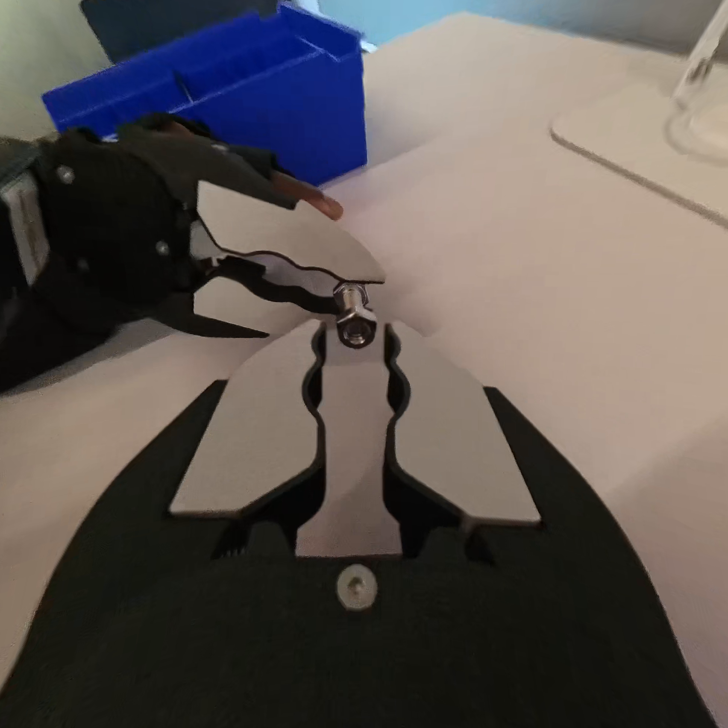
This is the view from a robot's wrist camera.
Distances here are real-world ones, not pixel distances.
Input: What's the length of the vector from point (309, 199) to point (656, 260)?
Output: about 21.8 cm
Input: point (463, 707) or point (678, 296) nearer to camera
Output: point (463, 707)
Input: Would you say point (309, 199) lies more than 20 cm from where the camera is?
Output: no
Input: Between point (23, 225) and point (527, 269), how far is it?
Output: about 26.1 cm
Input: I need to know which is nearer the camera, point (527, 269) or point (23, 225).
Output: point (23, 225)
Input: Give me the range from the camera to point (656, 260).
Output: about 21.9 cm
